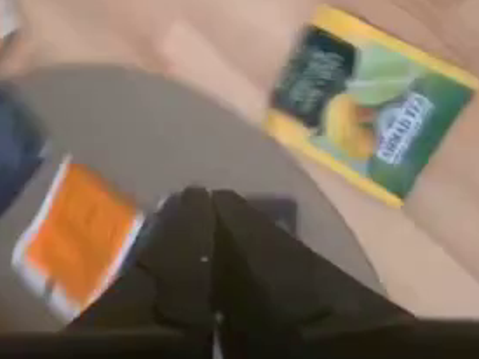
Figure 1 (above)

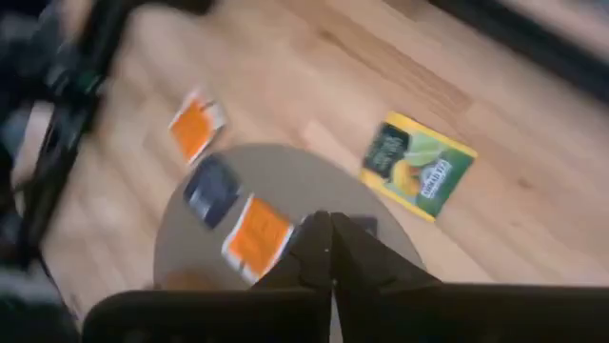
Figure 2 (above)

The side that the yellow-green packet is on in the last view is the right.
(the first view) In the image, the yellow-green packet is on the right.
